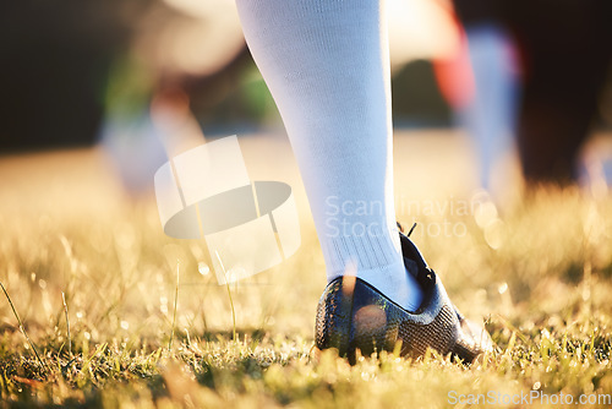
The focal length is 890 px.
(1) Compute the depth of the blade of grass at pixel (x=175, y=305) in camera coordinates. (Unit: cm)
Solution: Around 94.3 cm.
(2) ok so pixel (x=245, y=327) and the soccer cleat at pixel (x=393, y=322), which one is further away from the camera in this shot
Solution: Pixel (x=245, y=327).
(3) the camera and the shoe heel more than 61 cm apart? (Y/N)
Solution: Y.
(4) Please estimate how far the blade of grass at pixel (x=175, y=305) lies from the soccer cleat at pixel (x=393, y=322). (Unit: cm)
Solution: Around 23.1 cm.
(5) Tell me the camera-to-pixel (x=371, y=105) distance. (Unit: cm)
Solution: Around 93.0 cm.
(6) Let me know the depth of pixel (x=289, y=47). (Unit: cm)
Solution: Around 92.0 cm.
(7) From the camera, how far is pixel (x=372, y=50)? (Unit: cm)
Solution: Around 93.1 cm.
